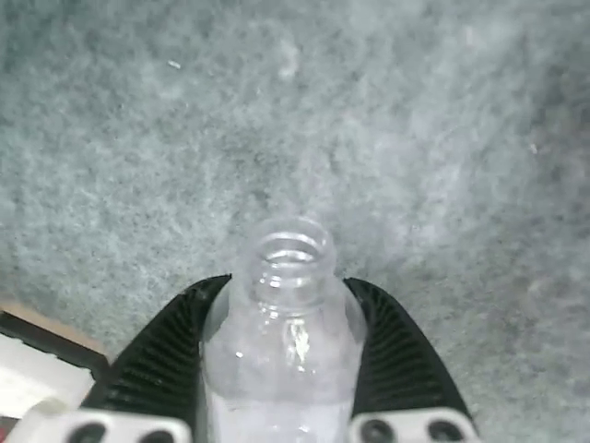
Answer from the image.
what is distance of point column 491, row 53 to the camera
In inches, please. 3.9 in
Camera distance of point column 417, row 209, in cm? 12.6 cm
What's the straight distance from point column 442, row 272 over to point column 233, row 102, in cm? 8.5 cm
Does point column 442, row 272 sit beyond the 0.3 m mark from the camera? nope
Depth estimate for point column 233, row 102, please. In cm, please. 11.4 cm
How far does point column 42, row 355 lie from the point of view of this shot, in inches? 6.9 in
